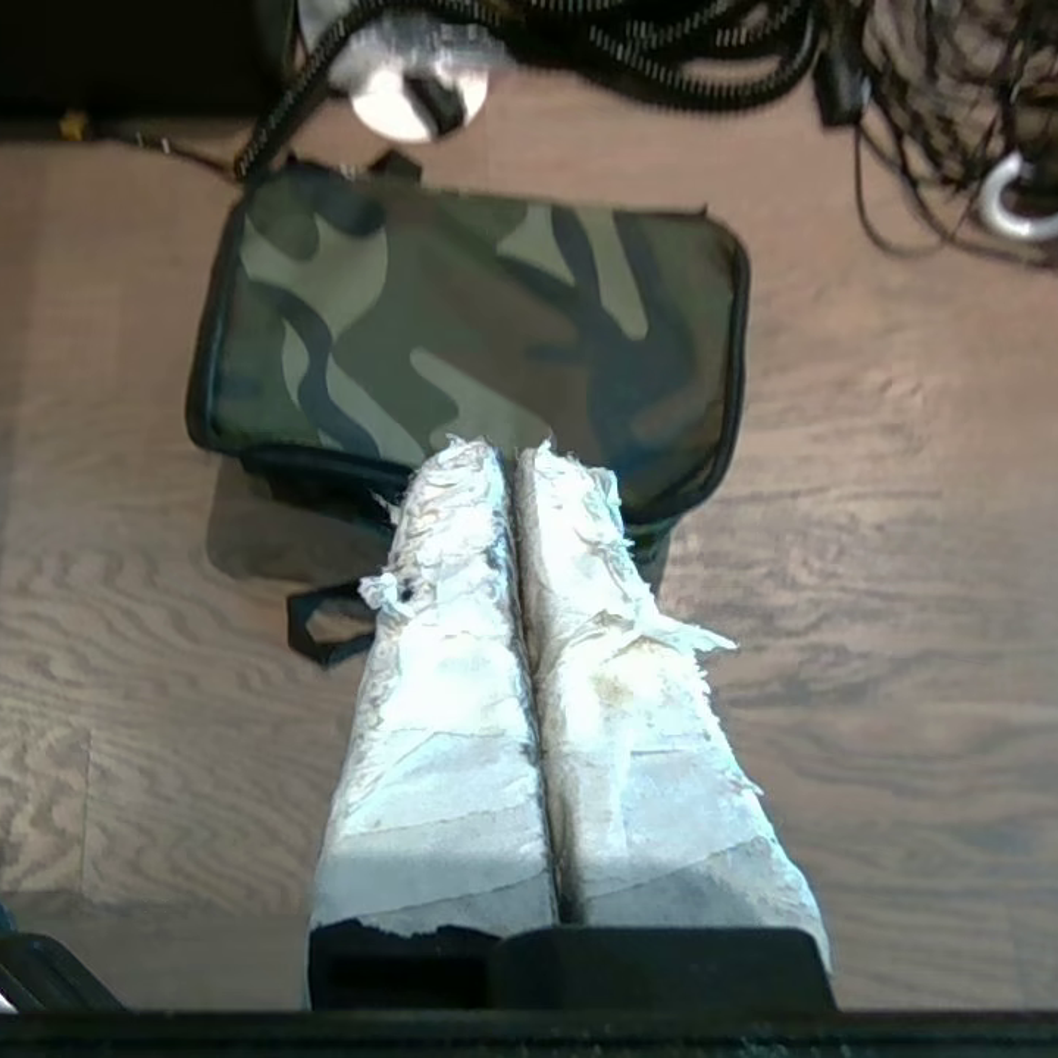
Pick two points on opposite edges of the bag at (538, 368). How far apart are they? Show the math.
Real size ≈ 30.9 cm
Opposite edges: (208, 304), (739, 408)
Size in pixels = √((739 − 208)² + (408 − 304)²) = 541 px
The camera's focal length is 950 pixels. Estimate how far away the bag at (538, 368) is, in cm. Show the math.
Depth = focal length × real size ÷ size in pixels = 950 × 30.9 ÷ 541 = 54.3 cm
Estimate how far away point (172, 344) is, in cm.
74.5
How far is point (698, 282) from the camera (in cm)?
54.7
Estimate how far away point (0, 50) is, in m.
0.724
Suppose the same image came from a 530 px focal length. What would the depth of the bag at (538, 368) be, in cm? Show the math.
Depth = focal length × real size ÷ size in pixels = 530 × 30.9 ÷ 541 = 30.3 cm
